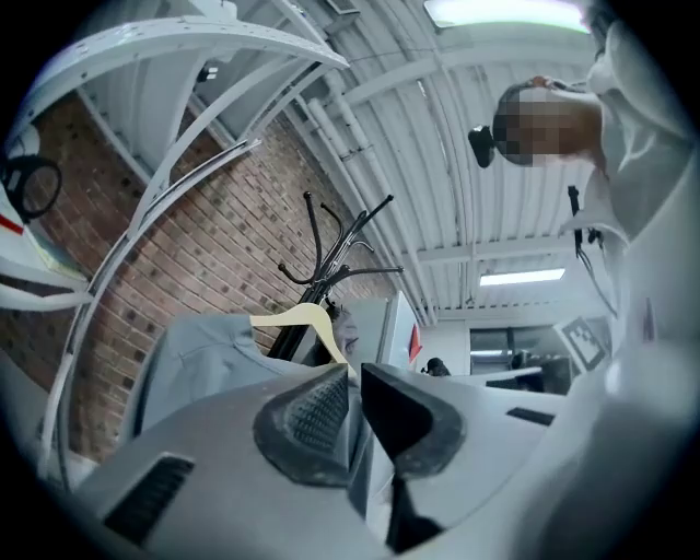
- camera-nearest of the surface at (351, 289) and the surface at (479, 271): the surface at (351, 289)
- the surface at (436, 346) camera depth: 3.00 metres
- depth of the surface at (494, 299): 2.54 metres
- the surface at (405, 151) camera distance: 1.25 metres
- the surface at (345, 202) camera depth: 1.49 metres
- the surface at (491, 361) depth: 2.47 metres
- Euclidean the surface at (436, 346)–the surface at (491, 361): 1.17 metres
